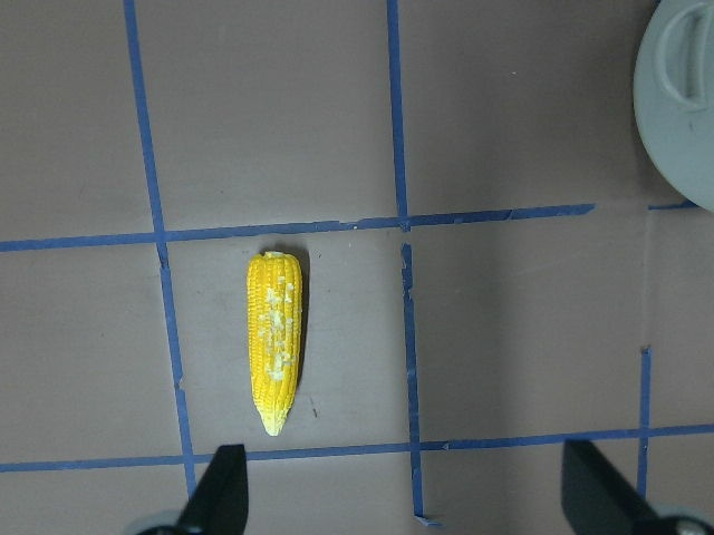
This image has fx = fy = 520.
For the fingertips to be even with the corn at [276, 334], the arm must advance 0.312 metres.
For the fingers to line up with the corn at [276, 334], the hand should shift 0.092 metres left.
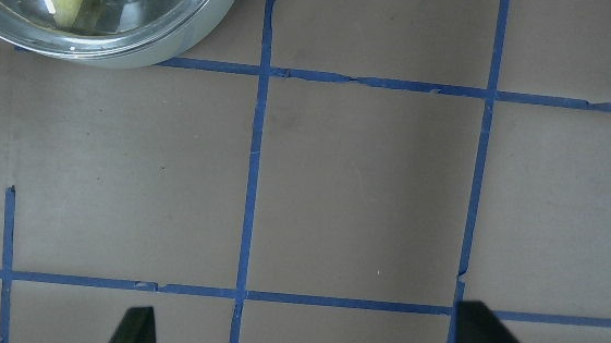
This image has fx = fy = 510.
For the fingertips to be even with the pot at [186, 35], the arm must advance 0.262 metres.
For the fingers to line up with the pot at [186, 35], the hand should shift 0.076 metres left.
